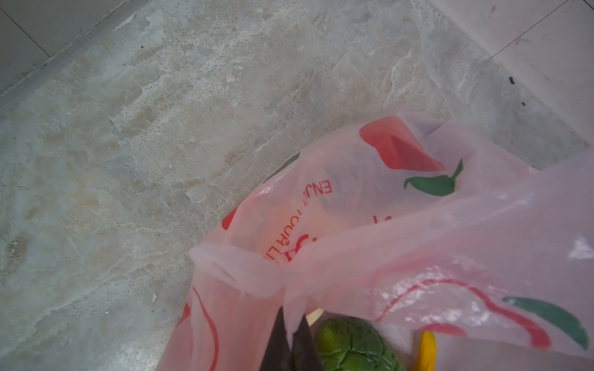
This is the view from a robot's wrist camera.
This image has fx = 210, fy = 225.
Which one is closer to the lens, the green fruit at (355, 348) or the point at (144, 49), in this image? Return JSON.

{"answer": "green fruit at (355, 348)"}

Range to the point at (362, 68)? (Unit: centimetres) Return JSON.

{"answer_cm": 23.8}

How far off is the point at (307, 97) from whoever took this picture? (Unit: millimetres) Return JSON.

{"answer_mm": 215}

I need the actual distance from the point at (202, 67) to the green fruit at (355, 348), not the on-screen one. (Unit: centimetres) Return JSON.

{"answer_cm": 25.1}

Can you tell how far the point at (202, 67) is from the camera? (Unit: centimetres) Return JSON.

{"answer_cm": 19.7}

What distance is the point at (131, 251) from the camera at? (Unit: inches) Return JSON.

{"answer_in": 6.2}

